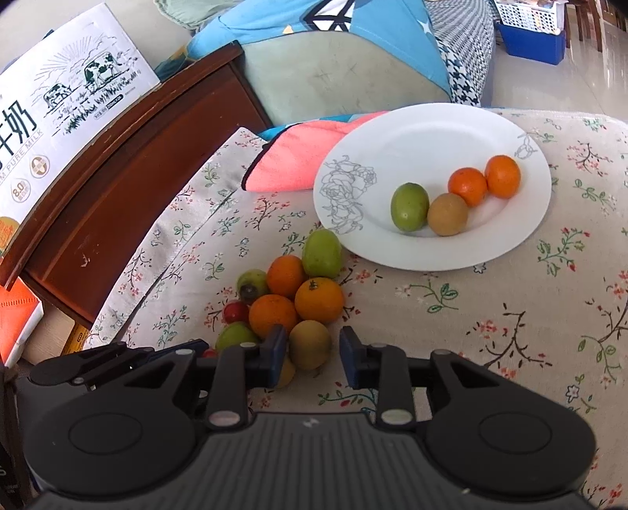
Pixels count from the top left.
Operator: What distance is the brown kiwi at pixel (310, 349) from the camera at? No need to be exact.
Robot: 16 centimeters.
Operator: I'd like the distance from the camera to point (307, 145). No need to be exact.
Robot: 31 centimeters.
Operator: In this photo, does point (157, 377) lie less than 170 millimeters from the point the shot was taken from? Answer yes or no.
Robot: Yes.
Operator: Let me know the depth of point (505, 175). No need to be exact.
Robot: 16 centimeters.
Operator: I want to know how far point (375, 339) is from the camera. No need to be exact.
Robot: 17 centimeters.
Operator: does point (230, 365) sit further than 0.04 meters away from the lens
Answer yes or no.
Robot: Yes.
